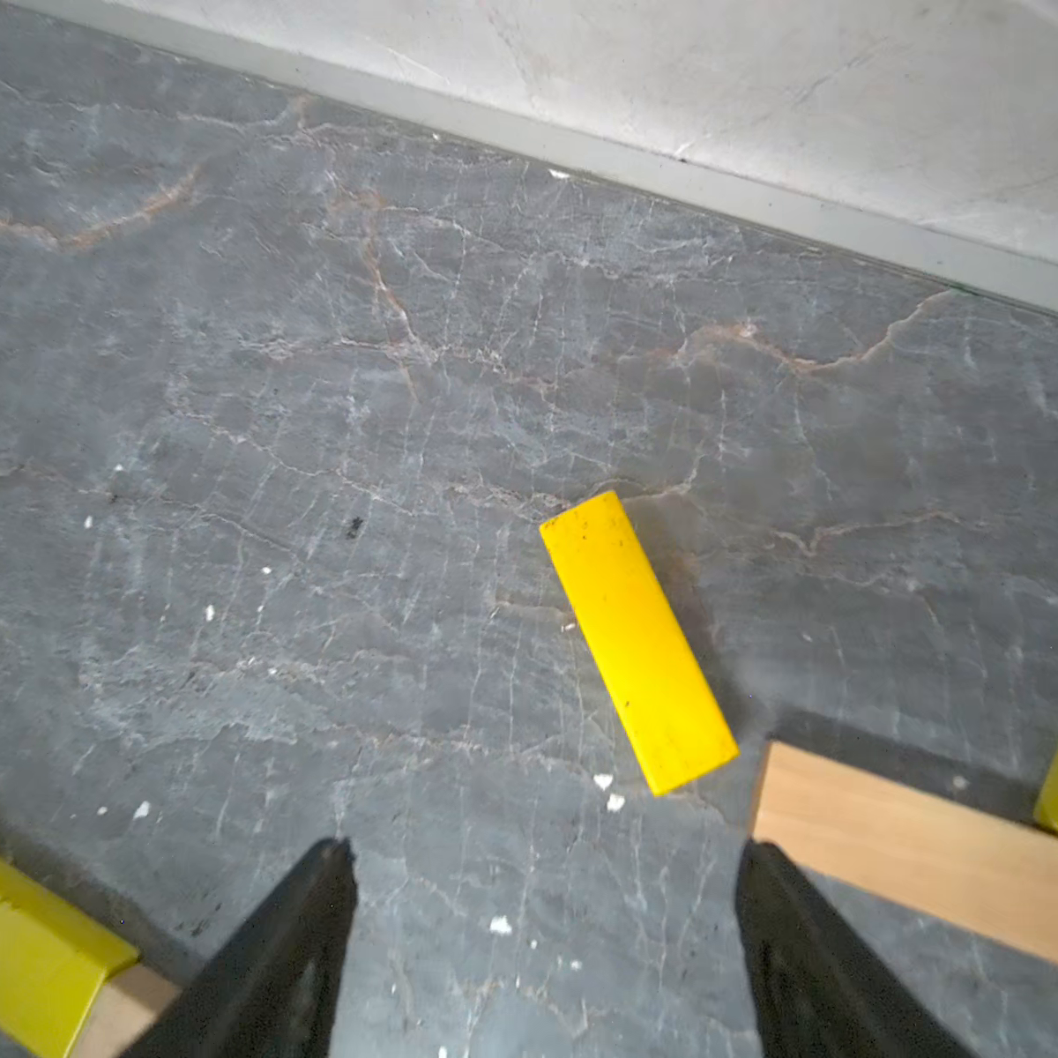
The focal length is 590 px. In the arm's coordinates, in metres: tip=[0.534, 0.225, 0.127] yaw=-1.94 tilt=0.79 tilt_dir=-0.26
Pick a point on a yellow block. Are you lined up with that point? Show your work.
Yellow block: at (651, 674)
Where the gripper would land if it went straight down: (594, 803)
Error right in the picture ≈ 0.021 m
Error up in the picture ≈ 0.038 m
Picture right, in the arm's axes = (cos(yaw), sin(yaw)) = (cos(-1.94), sin(-1.94)) = (-0.361, -0.933)
Picture up, in the arm's axes = (-sin(yaw), cos(yaw)) = (0.933, -0.361)
Move = error right × picture right + error up × picture up = 0.021 × (-0.361, -0.933) + 0.038 × (0.933, -0.361) = (0.028, -0.033) m
New position = tip + move = (0.534, 0.225) + (0.028, -0.033) = (0.562, 0.192) m
Length of the move = √(0.028² + (-0.033)²) = 0.043 m
Lined up (within 0.02 m)? 0.043 ≥ 0.02, so no
